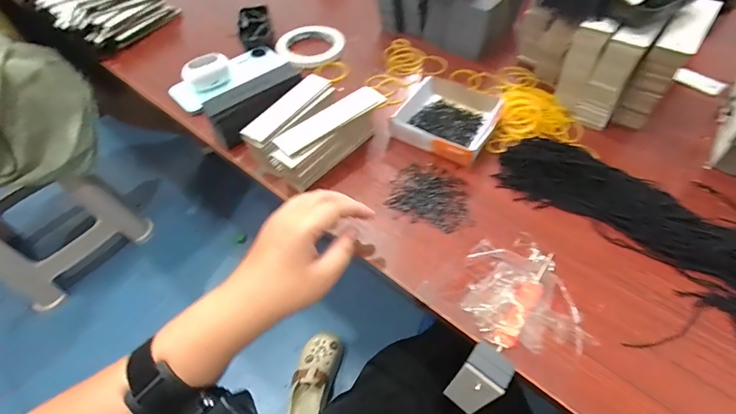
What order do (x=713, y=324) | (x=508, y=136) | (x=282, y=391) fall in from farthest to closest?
1. (x=282, y=391)
2. (x=508, y=136)
3. (x=713, y=324)

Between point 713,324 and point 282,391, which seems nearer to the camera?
point 713,324

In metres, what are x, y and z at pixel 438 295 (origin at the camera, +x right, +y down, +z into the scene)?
(0.064, 0.080, 0.332)

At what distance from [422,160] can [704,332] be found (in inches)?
11.70

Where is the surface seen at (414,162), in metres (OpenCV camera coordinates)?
(0.055, -0.053, 0.435)

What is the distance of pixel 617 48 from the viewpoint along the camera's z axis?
396mm

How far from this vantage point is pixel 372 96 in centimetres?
43.0

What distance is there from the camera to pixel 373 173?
1.403 ft

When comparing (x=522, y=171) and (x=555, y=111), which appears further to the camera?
(x=555, y=111)

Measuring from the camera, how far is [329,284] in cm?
30.0

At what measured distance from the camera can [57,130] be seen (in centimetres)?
88.5

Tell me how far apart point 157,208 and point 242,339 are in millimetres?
1363

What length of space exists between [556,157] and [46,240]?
1751 mm

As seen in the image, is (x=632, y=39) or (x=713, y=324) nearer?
(x=713, y=324)

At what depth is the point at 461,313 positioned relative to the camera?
1.055ft

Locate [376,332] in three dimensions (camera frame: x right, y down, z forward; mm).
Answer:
(24, 342, 1002)

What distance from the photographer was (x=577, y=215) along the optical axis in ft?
1.237

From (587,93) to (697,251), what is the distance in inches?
8.43

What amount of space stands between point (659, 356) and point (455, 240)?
18.5 centimetres

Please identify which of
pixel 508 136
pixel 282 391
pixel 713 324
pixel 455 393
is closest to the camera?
pixel 713 324

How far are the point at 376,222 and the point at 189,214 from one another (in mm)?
1157

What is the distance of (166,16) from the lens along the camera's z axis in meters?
0.680

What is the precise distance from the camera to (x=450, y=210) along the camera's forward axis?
15.39 inches
